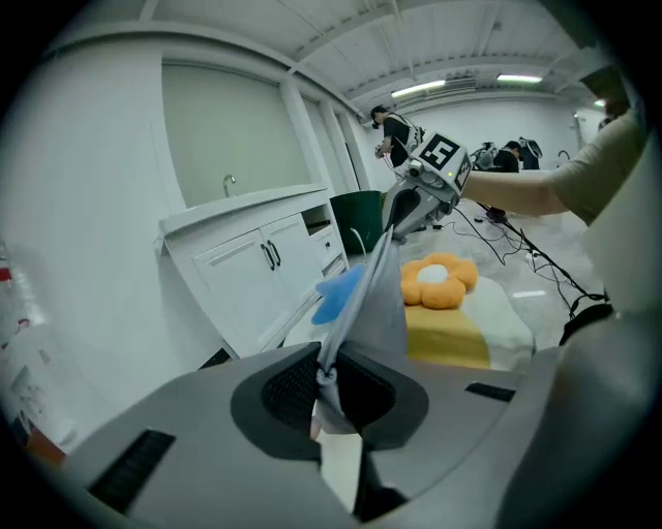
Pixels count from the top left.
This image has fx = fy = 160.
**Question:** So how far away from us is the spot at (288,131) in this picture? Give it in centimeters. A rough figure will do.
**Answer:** 153

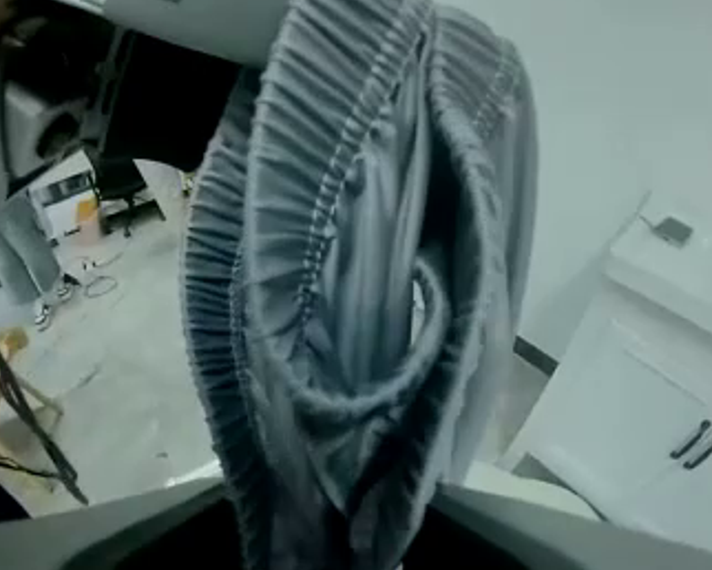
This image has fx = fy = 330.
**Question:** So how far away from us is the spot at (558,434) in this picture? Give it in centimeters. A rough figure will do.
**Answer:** 74

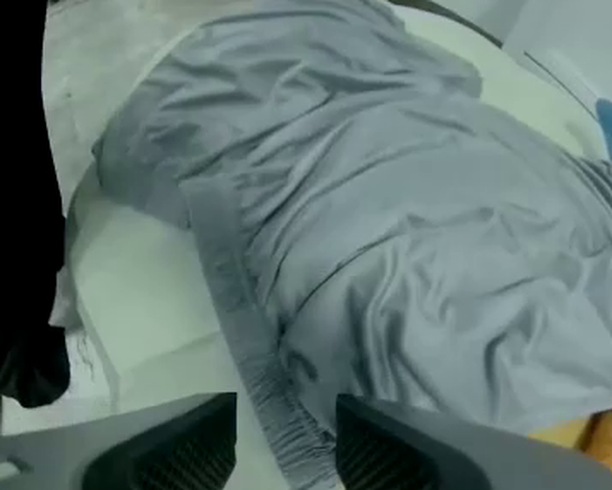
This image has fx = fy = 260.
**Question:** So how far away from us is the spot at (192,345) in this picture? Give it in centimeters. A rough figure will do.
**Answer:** 16

